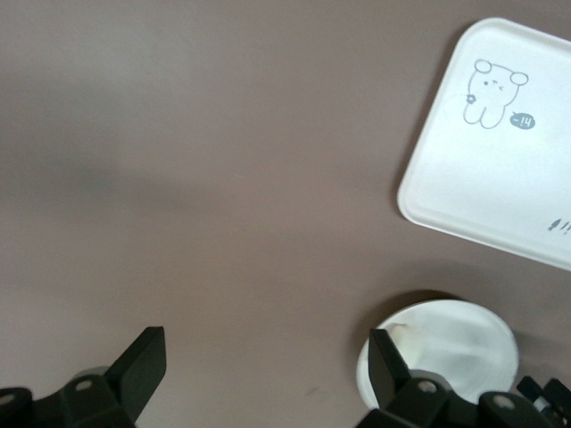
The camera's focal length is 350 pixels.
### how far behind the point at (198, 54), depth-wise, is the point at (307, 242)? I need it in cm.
5.7

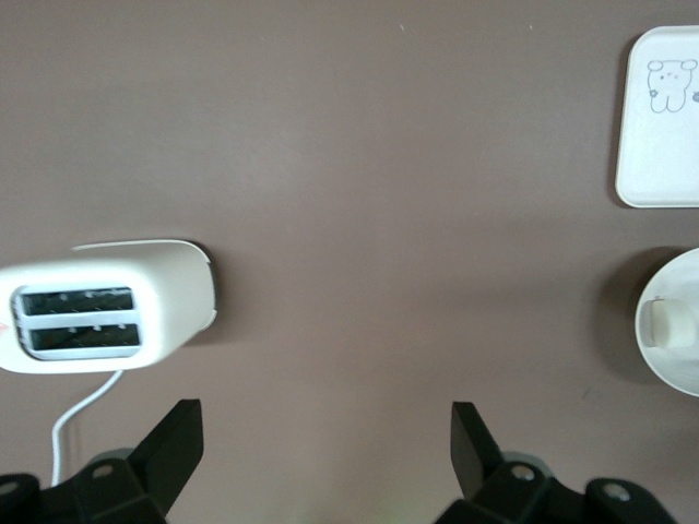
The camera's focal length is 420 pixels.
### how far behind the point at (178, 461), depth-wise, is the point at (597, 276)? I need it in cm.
45.8

